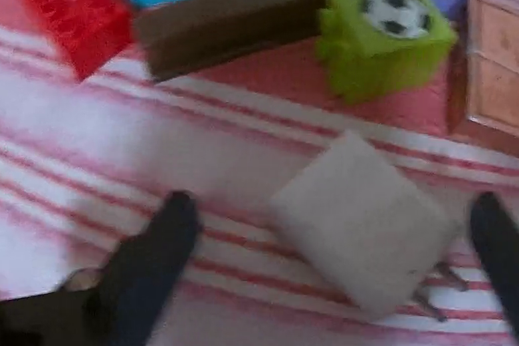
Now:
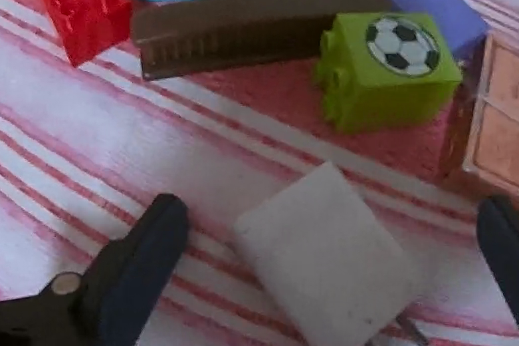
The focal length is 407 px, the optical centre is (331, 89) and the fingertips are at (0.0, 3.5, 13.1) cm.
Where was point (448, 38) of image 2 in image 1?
[437, 1]
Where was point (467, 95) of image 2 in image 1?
[461, 53]
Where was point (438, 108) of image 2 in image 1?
[437, 67]
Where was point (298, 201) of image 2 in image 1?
[328, 173]
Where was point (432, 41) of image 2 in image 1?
[423, 5]
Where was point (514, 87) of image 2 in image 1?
[503, 39]
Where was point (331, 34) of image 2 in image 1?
[328, 11]
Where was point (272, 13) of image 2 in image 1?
[267, 0]
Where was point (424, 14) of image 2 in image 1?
out of view
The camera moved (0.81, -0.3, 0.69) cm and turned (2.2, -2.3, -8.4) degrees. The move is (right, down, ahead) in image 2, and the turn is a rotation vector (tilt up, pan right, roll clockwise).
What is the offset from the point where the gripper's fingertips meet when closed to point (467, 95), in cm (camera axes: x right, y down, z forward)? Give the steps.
Match in image 1: (461, 53)
Lens distortion: small
Corrected for the turn = (461, 53) rotated by (-2.2, 2.3, 8.4) degrees = (482, 89)
Disparity in x = 482 - 467 = 15 px
Pixels from centre = 482 - 331 = 151 px
Depth = (focal length * move right - pixels from centre * move ahead) / disparity = (407 * 0.81 - 151 * 0.69) / 15 = (329.67 - 104.19) / 15 = 225.48 / 15 = 15.0 cm
Right of the camera: about 5.3 cm
Down from the camera: about 0.2 cm
From the fingertips = (right, down, depth) - fingertips = (5.3, 0.2, 15.0) - (0.0, 3.5, 13.1) = (5.3, -3.3, 1.9) cm
Would closing now pinch that exact spot? no
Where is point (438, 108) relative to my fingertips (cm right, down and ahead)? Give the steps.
Match in image 1: (437, 67)
Lens distortion: small
Corrected for the turn = (437, 67) rotated by (-2.2, 2.3, 8.4) degrees = (455, 100)
Disparity in x = 455 - 438 = 17 px
Pixels from centre = 455 - 331 = 124 px
Depth = (focal length * move right - pixels from centre * move ahead) / disparity = (407 * 0.81 - 124 * 0.69) / 17 = (329.67 - 85.56) / 17 = 244.11 / 17 = 14.4 cm
Right of the camera = (x - centre x) * depth / focal length = (438 - 331) * 14.4 / 407 = 3.8 cm
Down from the camera = (y - centre y) * depth / focal length = (108 - 89) * 14.4 / 407 = 0.7 cm
From the fingertips = (right, down, depth) - fingertips = (3.8, 0.7, 14.4) - (0.0, 3.5, 13.1) = (3.8, -2.8, 1.3) cm
Would closing now pinch that exact spot? no
